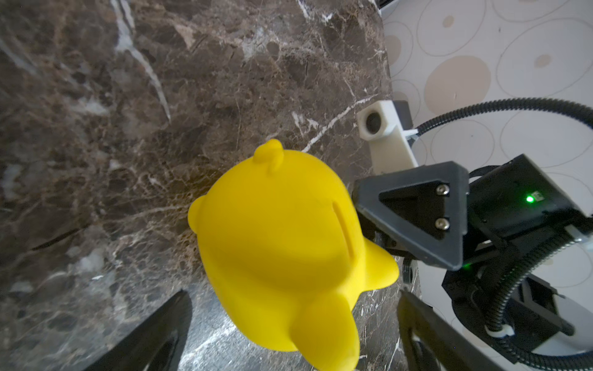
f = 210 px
The planar move that aligns the end effector with the yellow plastic piggy bank is 0.1 cm left and 1.7 cm up.
To be level with the yellow plastic piggy bank, the gripper must still advance 0.7 cm.
